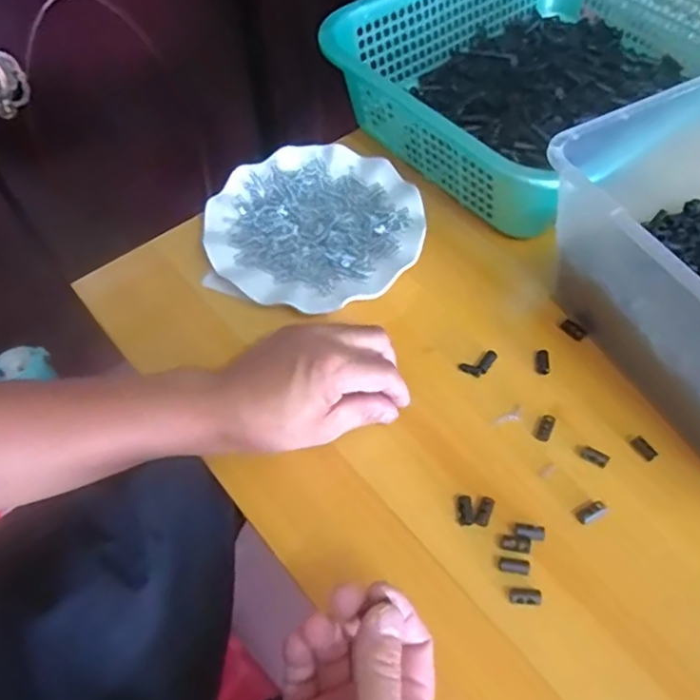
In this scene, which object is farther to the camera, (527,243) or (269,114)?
(269,114)

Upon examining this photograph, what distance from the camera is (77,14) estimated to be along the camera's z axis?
0.660 meters

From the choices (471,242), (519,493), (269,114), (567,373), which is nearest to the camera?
(519,493)

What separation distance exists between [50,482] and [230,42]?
23.72 inches

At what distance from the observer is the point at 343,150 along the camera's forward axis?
58.7 centimetres

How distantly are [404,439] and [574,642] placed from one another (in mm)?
159

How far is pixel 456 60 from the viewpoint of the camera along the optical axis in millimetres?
680

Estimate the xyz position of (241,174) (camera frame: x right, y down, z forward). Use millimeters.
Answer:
(-99, -160, 575)

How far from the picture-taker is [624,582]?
393mm

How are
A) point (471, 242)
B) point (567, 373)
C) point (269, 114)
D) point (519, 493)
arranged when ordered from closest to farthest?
point (519, 493) → point (567, 373) → point (471, 242) → point (269, 114)

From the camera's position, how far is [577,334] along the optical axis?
0.491 metres

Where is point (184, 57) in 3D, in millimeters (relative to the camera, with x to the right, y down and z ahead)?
(-199, -354, 761)

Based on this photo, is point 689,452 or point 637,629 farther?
point 689,452

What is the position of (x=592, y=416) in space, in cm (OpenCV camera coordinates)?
(17.5, 4.7, 45.4)

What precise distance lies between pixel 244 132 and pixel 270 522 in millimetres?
609

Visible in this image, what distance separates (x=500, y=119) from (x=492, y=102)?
0.084 ft

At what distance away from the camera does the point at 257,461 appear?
0.438 meters

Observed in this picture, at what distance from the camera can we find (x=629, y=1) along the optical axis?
2.276 ft

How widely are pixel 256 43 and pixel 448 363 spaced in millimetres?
531

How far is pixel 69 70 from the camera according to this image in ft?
2.323

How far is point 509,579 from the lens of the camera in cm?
39.4

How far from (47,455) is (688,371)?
40.2 cm

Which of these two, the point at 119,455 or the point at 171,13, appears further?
the point at 171,13
